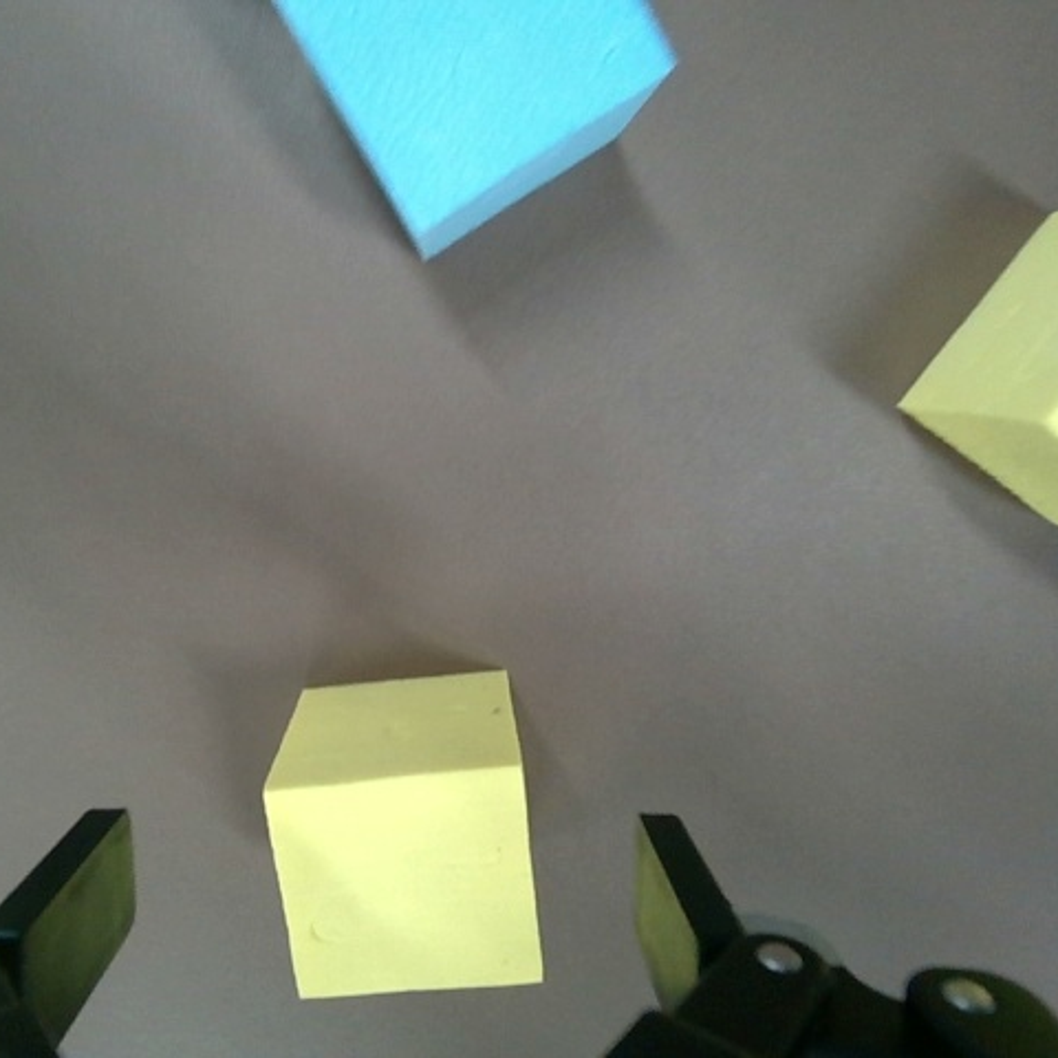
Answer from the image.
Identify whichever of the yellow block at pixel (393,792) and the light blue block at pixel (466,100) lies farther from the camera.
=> the yellow block
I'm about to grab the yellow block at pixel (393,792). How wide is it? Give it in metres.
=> 0.062 m
